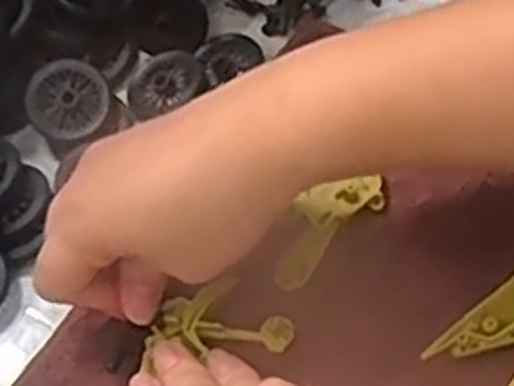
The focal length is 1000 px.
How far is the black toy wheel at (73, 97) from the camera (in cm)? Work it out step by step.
Opposite edges: (24, 101), (112, 101)
Real size ≈ 4.0 cm
Size in the image = 112 − 24 = 88 px
Distance = focal length × real size / size in the image = 1000 × 4.0 / 88 = 45.5 cm
